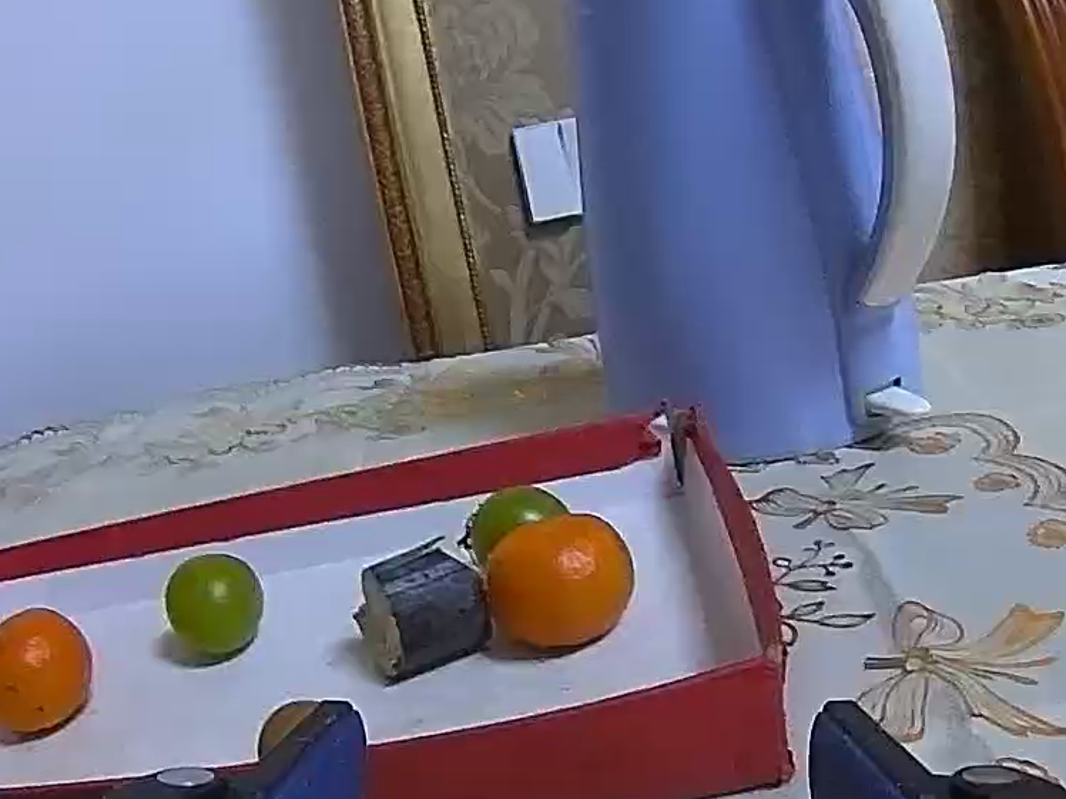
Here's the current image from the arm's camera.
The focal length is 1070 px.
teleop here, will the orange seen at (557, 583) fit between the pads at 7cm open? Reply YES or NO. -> YES
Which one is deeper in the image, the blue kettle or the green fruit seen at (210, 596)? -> The blue kettle
